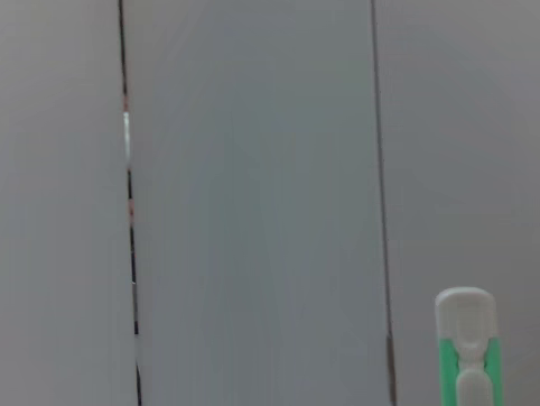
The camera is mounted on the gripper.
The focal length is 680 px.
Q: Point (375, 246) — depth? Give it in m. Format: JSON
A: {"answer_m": 0.478}
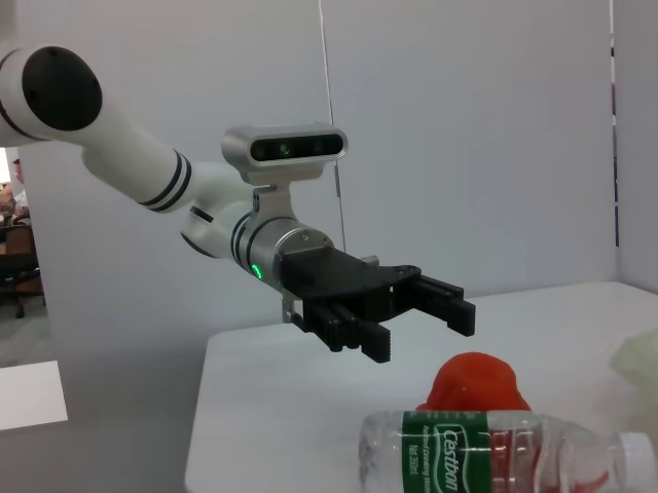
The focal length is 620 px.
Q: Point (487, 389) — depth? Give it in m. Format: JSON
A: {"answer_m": 0.448}
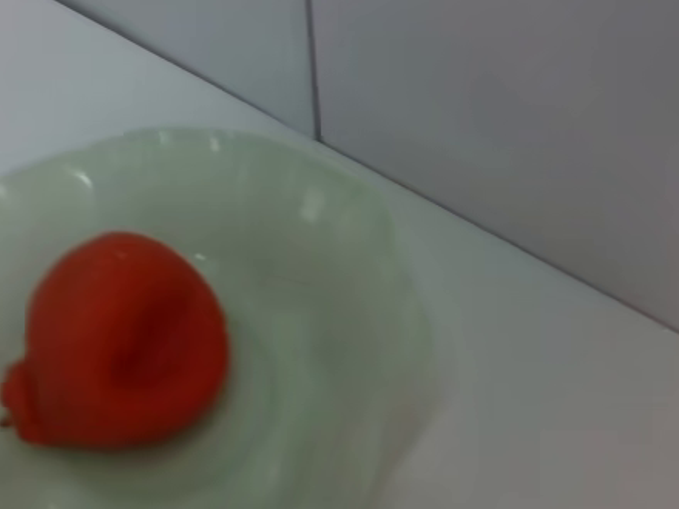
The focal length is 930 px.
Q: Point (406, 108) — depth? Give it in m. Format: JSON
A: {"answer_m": 0.433}
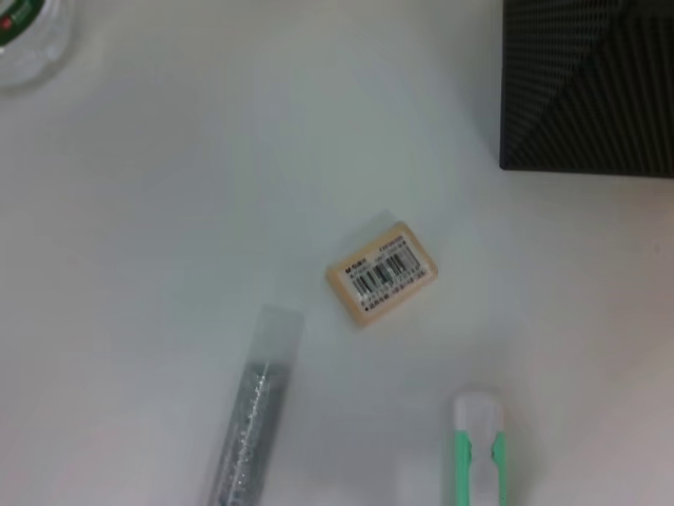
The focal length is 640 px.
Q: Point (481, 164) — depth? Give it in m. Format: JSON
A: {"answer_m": 0.227}
